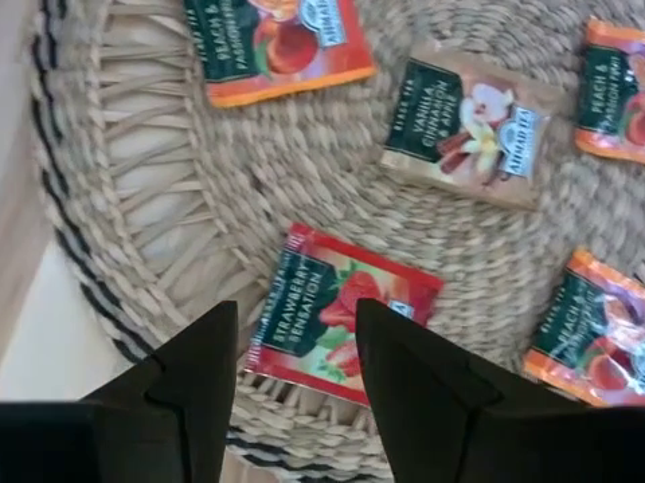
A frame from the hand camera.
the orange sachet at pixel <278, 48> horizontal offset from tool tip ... 0.1 inches to the left
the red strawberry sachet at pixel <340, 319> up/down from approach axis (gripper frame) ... 1.6 inches down
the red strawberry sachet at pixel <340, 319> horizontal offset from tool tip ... 1.0 inches to the right
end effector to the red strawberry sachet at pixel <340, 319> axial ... 2.9 inches
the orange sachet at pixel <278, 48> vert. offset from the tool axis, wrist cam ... 2.8 inches up
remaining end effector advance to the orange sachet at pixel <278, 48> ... 4.3 inches
